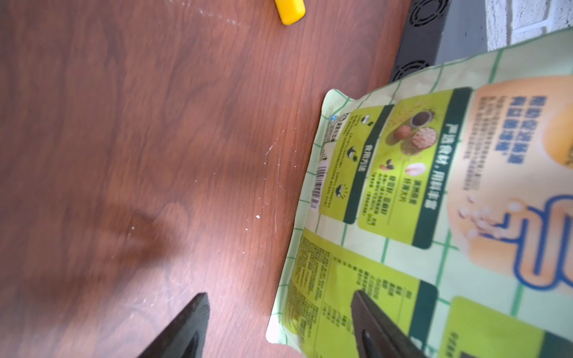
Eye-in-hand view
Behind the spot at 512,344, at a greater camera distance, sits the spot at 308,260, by 6.7 cm.
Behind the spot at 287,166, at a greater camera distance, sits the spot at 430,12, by 6.8 cm.
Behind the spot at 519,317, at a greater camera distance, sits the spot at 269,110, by 6.0 cm.
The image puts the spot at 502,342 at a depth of 7.8 cm.
